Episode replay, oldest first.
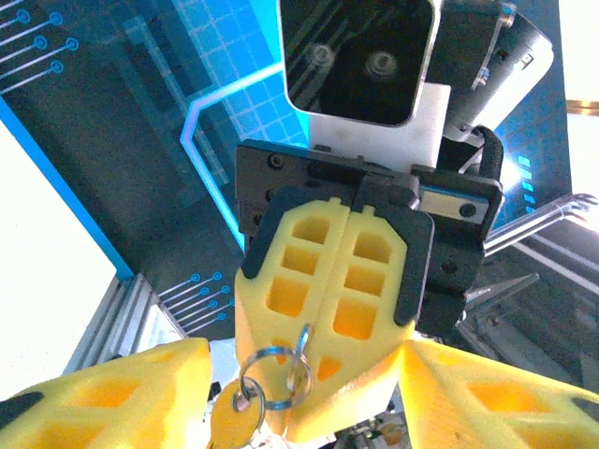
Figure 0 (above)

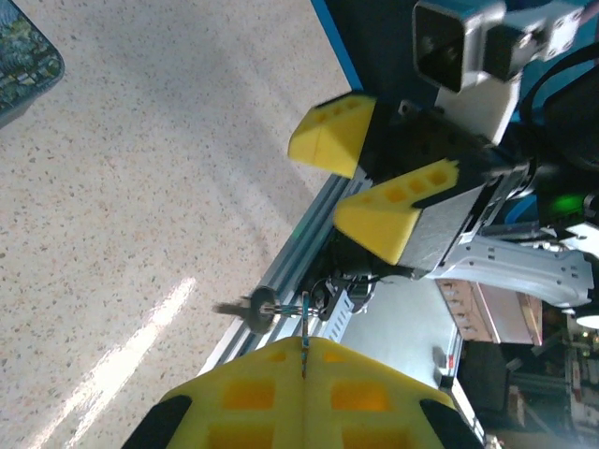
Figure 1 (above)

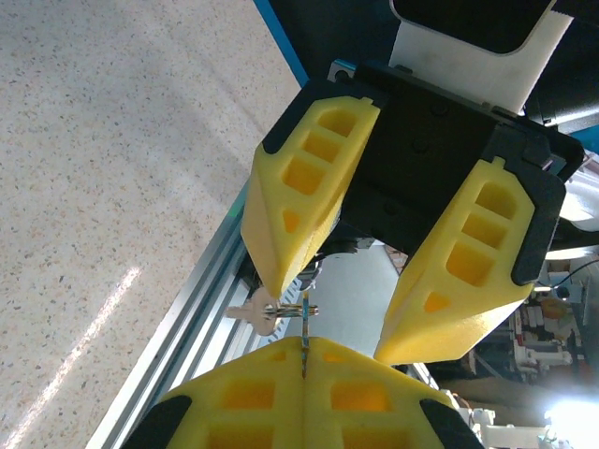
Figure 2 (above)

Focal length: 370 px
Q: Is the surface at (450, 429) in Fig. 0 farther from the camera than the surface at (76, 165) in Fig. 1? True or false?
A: False.
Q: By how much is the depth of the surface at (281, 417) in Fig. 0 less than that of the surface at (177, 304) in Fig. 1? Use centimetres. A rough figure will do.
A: 26
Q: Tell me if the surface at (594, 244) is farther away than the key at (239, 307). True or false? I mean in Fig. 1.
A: False.
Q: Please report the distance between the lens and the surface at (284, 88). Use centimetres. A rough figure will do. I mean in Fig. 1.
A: 50
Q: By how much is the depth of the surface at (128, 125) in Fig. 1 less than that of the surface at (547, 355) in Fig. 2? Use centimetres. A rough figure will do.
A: 228
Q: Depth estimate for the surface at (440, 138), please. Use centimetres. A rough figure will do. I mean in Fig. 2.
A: 13
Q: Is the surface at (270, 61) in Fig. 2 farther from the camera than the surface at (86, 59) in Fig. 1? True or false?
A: True.
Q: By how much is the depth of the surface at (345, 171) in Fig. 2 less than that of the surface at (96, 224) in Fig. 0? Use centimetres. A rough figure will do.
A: 55
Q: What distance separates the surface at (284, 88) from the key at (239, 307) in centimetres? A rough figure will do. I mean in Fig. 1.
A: 30
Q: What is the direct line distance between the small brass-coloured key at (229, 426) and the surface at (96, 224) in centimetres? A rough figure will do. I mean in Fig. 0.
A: 69
